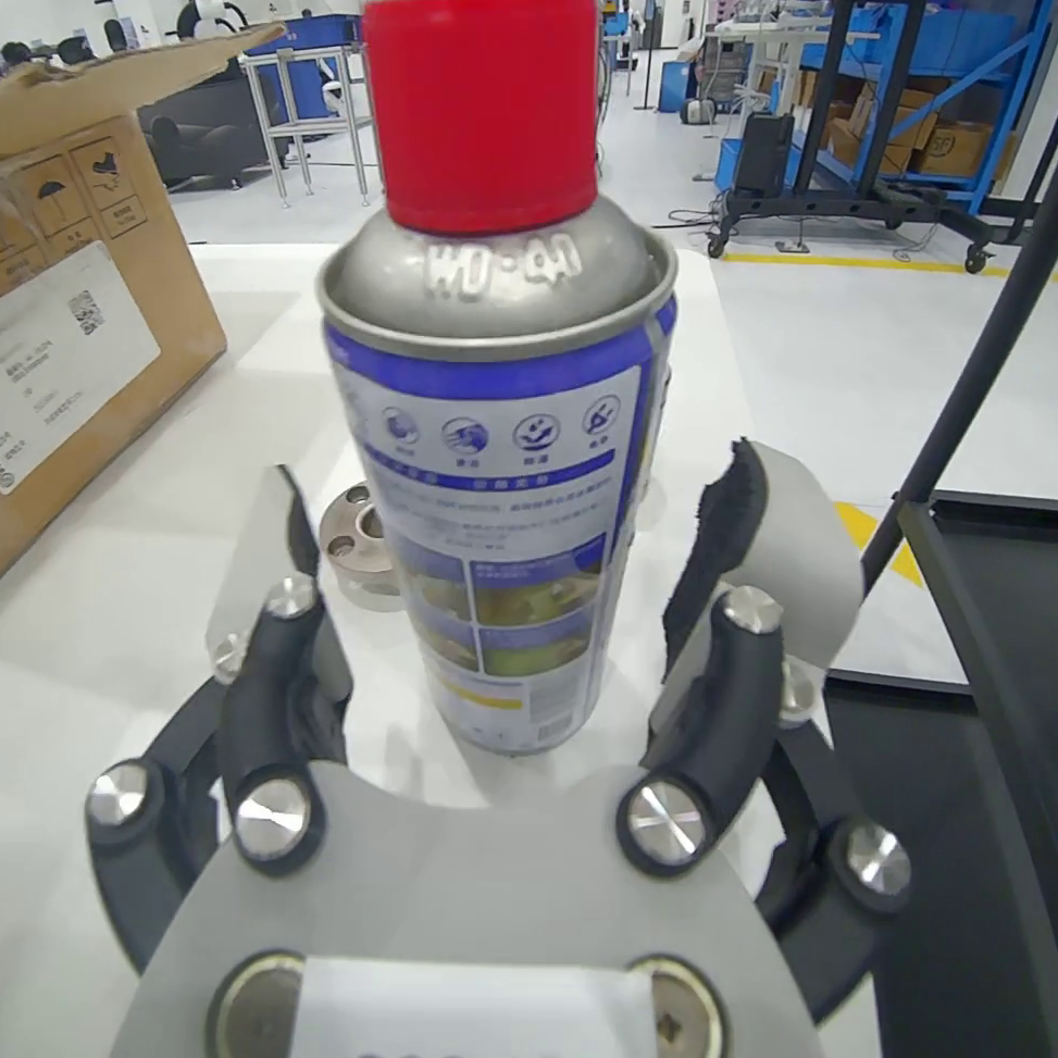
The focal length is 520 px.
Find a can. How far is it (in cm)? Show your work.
Position in the image: (499, 423)
Endpoints: (338, 389), (670, 354)
Apparent span = sqrt((670 - 338)^2 + (389 - 354)^2) = 334 px
Physical span ≈ 5.4 cm
Depth = focal length * physical span / apparent span = 520 * 5.4 / 334 = 8.4 cm
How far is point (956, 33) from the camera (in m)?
1.86
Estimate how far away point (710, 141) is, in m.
3.77
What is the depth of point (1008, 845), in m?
0.56
